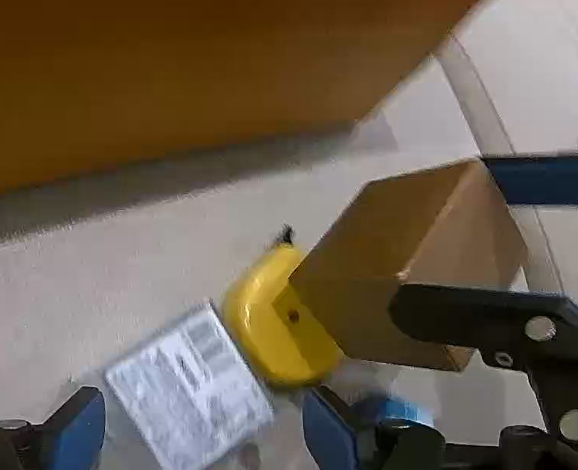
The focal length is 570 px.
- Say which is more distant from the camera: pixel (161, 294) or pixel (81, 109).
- pixel (161, 294)
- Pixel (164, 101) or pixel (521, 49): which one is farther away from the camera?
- pixel (521, 49)
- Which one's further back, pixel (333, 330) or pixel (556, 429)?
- pixel (333, 330)
